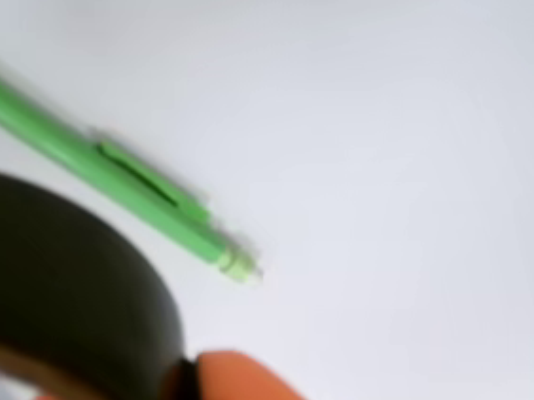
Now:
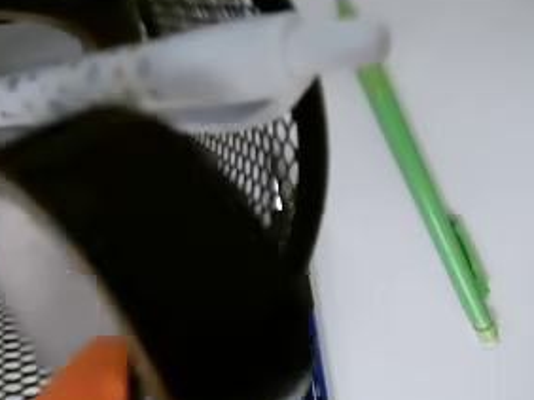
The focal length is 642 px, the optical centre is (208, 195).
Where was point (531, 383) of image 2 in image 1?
[354, 302]
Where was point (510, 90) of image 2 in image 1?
out of view
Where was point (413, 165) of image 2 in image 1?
out of view
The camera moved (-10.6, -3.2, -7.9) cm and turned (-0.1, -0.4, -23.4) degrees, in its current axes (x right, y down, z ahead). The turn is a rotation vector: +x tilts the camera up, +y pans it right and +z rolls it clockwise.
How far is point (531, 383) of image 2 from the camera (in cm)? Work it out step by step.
Match in image 1: (354, 302)
Lens distortion: small
Corrected for the turn = (354, 302) rotated by (0.1, 0.4, 23.4) degrees = (304, 351)
Parallax in x = 304 − 531 = -227 px
Pixels from centre = 304 − 208 = 96 px
Depth = (focal length × move right − pixels from centre × move ahead) ÷ parallax = (642 × (-10.6) − 96 × (-7.9)) ÷ (-227) = (-6805.2 − (-758.4)) ÷ (-227) = -6046.8 ÷ (-227) = 26.6 cm
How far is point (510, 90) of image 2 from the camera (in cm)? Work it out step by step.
Match in image 1: out of view, so can't triangulate
Depth by eye ≈ 22.3 cm
